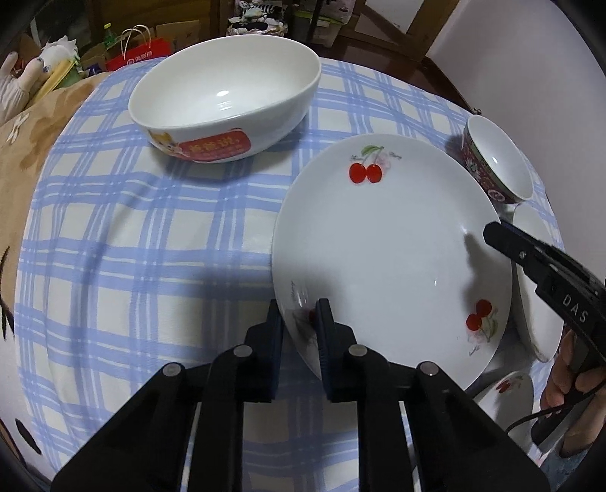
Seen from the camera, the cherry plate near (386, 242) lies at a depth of 15.0 cm.
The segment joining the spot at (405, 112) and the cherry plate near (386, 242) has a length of 17.1 cm.
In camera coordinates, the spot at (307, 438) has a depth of 10.5 cm.
